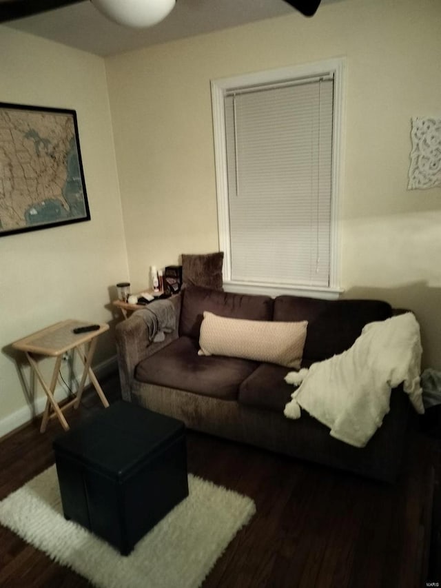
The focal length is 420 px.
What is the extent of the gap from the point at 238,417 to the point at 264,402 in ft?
0.75

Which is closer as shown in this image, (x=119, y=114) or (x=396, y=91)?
(x=396, y=91)

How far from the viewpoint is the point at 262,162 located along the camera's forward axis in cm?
295

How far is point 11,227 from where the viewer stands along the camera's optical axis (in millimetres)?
2660

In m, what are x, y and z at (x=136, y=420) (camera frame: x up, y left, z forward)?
(-0.62, 0.41, 2.04)

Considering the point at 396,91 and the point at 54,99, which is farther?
the point at 54,99

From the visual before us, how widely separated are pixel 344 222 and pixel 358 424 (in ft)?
4.43

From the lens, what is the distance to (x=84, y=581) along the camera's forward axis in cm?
172

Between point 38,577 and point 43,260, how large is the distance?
74.8 inches

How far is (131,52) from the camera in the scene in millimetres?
3166

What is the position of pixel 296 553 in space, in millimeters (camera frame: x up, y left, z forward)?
(-1113, -326, 1794)

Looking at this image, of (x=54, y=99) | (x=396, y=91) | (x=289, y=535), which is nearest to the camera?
(x=289, y=535)

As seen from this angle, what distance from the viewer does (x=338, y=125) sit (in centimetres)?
263

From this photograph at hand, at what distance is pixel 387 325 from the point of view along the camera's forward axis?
228 centimetres

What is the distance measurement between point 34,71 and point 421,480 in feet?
11.0

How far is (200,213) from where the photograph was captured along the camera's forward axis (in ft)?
10.7

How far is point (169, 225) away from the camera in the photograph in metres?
3.41

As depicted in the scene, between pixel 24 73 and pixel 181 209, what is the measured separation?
1.37 meters

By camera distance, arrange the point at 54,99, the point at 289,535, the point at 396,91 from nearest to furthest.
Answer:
the point at 289,535
the point at 396,91
the point at 54,99

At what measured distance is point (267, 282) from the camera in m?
3.14

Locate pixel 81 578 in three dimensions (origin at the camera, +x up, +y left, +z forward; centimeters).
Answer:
(-118, 58, 174)

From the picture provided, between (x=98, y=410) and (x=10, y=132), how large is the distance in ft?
6.38

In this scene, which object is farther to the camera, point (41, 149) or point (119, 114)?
point (119, 114)
